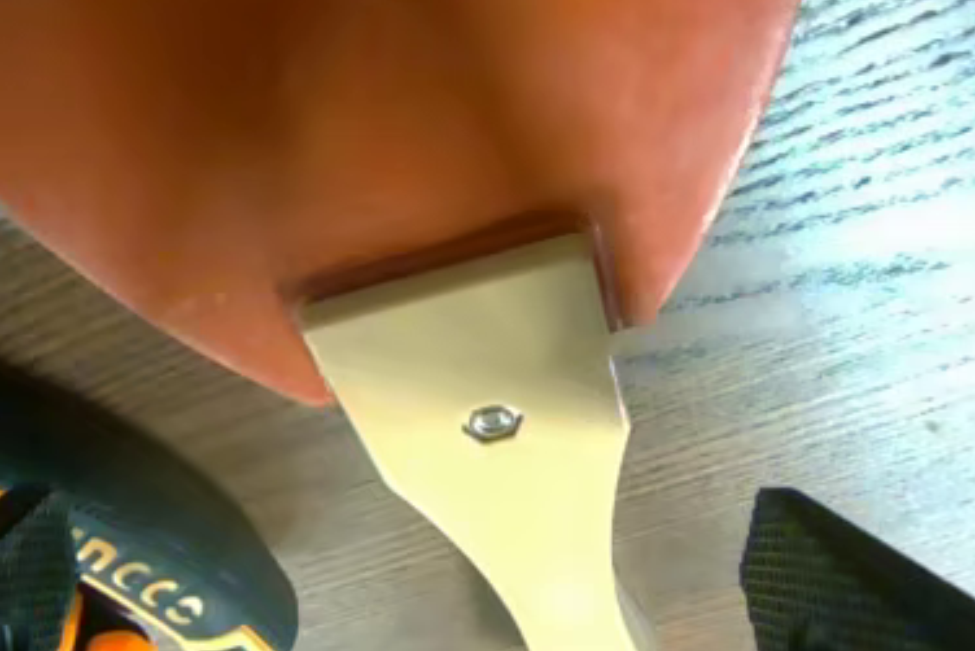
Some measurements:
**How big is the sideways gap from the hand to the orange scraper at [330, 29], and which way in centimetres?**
0.6 left

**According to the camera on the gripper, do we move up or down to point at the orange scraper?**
up

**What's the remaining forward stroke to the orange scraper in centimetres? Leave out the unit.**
0.7

